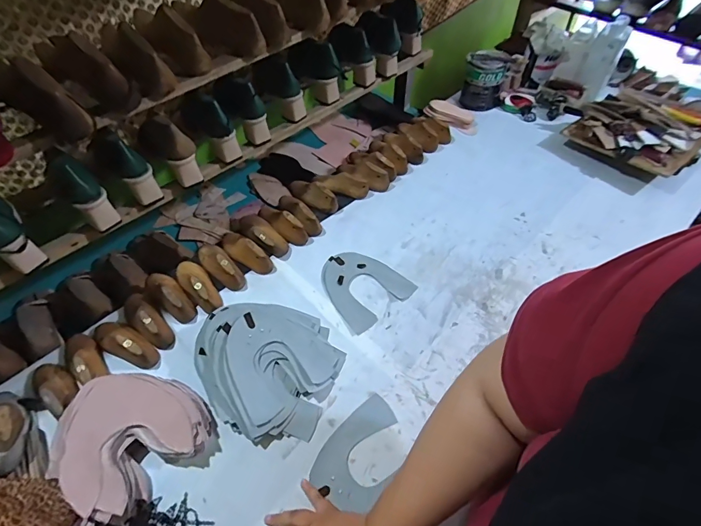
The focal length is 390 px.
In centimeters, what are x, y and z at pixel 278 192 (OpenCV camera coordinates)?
(-21.4, -20.9, 114.7)

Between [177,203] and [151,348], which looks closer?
[151,348]

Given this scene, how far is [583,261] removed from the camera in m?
0.808

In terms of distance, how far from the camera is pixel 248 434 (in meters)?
0.577

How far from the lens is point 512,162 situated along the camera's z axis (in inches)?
40.76

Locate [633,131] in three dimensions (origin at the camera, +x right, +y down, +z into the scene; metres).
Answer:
(0.686, -0.318, 0.937)

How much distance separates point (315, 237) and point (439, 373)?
0.386 m

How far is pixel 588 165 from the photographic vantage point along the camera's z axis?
98.3 centimetres

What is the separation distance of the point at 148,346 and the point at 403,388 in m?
0.451

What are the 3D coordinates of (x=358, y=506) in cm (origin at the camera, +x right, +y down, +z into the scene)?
(1.1, 34.0, 54.2)

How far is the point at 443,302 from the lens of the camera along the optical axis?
750mm

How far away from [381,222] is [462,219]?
0.187 metres

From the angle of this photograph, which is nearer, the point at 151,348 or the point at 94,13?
the point at 151,348

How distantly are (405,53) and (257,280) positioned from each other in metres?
0.817

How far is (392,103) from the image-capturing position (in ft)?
4.630

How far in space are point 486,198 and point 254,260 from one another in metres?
0.573

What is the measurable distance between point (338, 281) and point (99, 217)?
0.458m

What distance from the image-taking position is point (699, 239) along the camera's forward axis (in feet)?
0.873

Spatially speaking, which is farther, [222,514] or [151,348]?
[151,348]

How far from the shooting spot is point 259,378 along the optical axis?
0.621 metres

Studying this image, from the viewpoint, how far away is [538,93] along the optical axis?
1.178m

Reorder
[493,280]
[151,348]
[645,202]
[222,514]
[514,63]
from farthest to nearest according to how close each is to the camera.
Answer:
[514,63]
[645,202]
[493,280]
[151,348]
[222,514]

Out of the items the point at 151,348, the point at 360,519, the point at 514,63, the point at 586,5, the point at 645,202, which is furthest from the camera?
the point at 586,5
